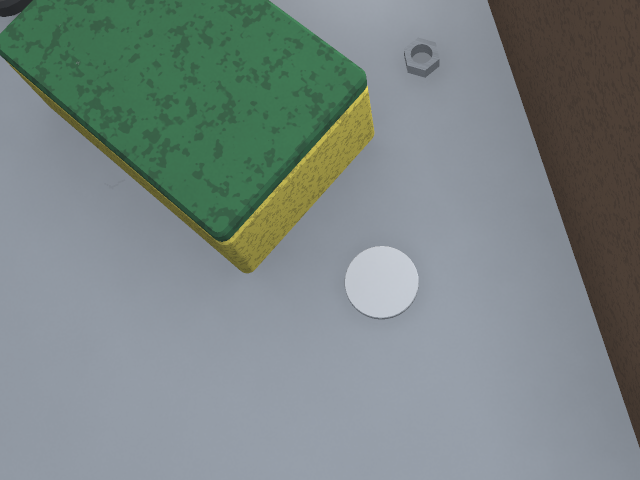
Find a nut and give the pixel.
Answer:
[419,48]

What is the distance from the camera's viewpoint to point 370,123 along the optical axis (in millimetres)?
253

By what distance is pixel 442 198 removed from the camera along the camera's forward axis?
0.26 meters

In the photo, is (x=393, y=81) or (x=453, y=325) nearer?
(x=453, y=325)

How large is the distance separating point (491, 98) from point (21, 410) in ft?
0.54

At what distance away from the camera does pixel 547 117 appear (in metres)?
0.24

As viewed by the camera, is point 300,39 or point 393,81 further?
point 393,81

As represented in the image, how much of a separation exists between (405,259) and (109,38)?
10.1 centimetres

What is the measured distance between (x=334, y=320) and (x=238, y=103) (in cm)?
6.6

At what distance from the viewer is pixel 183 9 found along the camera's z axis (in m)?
0.24

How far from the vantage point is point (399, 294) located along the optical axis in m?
0.25

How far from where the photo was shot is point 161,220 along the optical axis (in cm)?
26.6

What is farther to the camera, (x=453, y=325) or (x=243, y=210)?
(x=453, y=325)

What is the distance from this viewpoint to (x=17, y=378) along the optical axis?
25.7cm

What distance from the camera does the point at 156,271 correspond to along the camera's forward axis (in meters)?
0.26

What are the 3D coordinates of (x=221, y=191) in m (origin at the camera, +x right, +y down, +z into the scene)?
(-0.025, -0.012, 0.223)

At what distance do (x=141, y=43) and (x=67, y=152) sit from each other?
0.179 feet

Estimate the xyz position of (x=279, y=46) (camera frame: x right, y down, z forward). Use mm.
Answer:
(-11, -50, 233)
